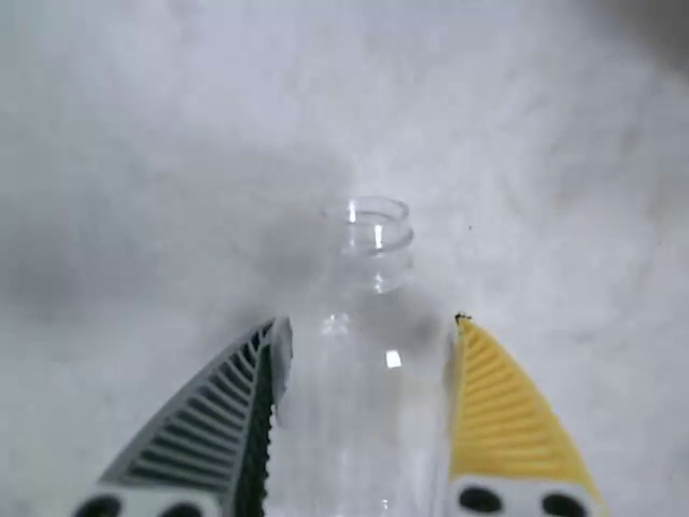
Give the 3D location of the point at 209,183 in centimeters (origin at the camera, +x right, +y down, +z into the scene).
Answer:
(-3.4, -1.9, 12.0)

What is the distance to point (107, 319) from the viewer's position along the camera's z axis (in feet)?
0.438

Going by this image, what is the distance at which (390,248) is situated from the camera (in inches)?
5.06

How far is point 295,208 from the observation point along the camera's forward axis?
12.2cm

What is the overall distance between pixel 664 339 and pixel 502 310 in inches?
1.90

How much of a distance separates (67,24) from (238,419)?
93mm

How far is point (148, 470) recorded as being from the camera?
7.9 cm

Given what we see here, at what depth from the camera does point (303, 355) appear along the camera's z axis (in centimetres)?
14.1

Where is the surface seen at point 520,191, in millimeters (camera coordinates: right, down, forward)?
(43, -17, 122)

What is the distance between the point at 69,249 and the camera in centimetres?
12.6

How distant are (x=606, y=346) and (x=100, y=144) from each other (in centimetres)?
14.5

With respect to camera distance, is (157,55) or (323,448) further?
(323,448)

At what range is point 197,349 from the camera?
0.137 metres

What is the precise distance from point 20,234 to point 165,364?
5.0cm

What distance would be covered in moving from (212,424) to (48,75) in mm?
87

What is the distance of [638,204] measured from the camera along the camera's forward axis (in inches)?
4.91

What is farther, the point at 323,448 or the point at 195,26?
the point at 323,448

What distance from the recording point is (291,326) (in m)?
0.137

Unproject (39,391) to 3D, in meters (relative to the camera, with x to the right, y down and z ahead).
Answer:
(-0.090, 0.039, 0.143)

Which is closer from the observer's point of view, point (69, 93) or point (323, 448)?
point (69, 93)
